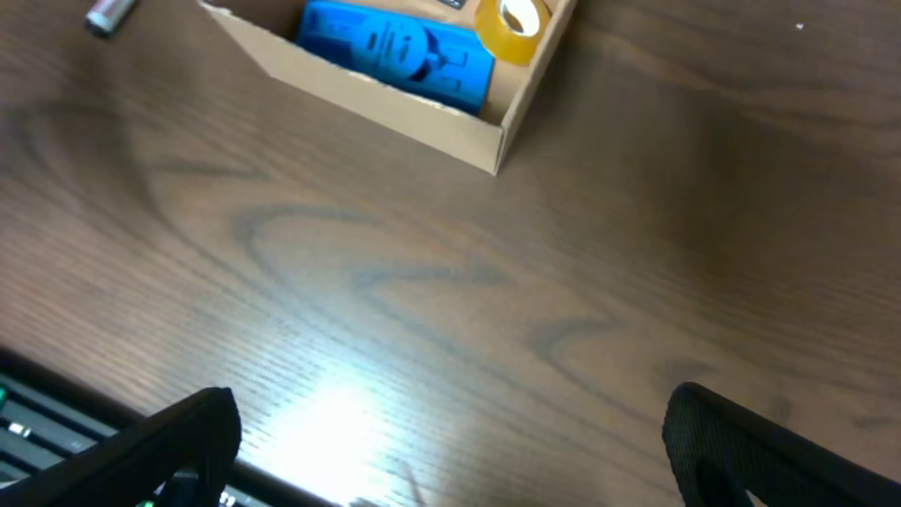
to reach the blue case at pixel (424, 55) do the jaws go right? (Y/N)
N
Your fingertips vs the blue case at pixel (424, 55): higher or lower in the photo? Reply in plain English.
The fingertips are lower in the photo.
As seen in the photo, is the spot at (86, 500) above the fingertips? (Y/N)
N.
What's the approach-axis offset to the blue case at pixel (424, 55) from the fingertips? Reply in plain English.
Around 275mm to go.
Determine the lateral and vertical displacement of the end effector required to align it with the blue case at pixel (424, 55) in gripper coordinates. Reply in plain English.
Move 17mm to the left and 63mm up.
